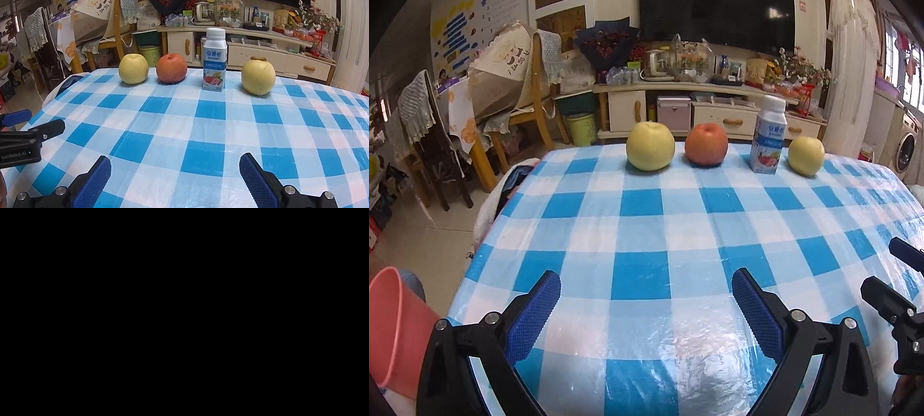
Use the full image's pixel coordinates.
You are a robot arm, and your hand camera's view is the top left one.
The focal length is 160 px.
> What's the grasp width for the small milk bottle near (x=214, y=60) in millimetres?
~50 millimetres.
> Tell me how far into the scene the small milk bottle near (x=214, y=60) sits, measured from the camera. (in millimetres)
~310 millimetres.
